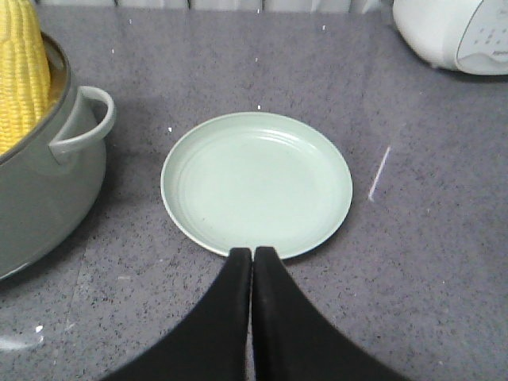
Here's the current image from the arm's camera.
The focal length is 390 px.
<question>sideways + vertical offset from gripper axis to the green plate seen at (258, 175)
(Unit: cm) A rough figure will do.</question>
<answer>right: 1 cm, down: 8 cm</answer>
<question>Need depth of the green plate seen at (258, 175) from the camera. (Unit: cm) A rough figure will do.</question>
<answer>about 44 cm</answer>
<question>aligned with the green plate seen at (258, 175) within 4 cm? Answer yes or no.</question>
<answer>no</answer>
